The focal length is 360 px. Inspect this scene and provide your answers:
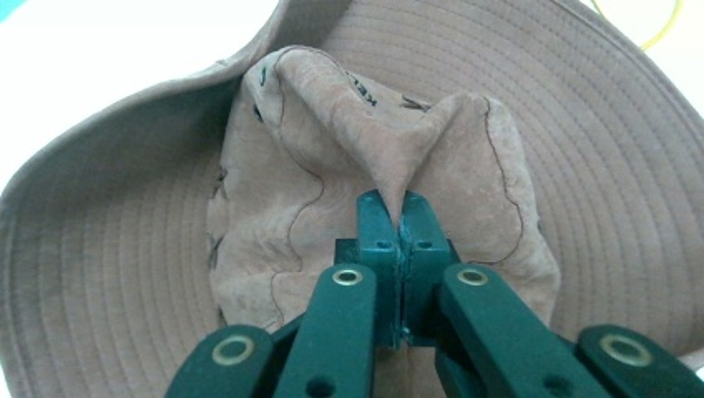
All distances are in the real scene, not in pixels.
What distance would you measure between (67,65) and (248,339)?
1.114 feet

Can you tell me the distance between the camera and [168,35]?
0.29 m

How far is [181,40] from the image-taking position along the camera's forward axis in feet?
0.96

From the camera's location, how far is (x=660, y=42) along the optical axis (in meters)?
0.30

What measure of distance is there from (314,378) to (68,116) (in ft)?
1.08

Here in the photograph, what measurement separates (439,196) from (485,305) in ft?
0.27

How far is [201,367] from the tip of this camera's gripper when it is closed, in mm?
70

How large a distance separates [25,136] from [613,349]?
375mm

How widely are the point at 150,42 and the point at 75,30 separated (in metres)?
0.07

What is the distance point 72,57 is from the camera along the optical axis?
290mm

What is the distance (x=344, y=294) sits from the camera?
6.8cm

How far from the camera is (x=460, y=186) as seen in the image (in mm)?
144

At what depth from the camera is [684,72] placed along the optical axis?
0.29m

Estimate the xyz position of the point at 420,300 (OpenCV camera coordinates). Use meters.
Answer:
(0.016, 0.024, 0.084)

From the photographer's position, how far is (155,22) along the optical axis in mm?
297

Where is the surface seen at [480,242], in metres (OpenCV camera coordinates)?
(0.049, 0.017, 0.137)

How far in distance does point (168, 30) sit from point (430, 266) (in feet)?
1.02

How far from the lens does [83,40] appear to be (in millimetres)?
293

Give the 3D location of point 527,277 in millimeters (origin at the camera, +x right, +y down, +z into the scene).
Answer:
(65, 29, 134)

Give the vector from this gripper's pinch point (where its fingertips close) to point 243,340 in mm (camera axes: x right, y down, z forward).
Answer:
(-28, 16, -54)
